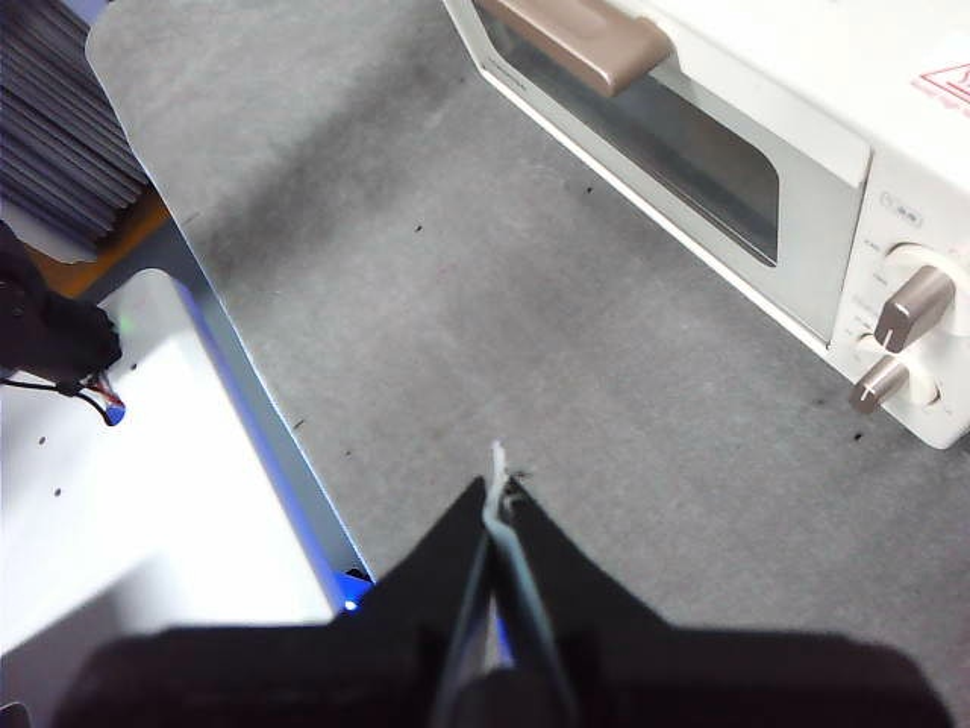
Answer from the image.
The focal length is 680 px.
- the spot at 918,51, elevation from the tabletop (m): 0.20
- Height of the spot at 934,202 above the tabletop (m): 0.19
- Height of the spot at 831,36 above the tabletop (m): 0.20
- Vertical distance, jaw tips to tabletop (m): 0.25
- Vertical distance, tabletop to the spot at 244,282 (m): 0.00
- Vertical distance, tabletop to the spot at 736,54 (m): 0.19
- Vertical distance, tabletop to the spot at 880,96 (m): 0.20
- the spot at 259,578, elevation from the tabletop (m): 0.00
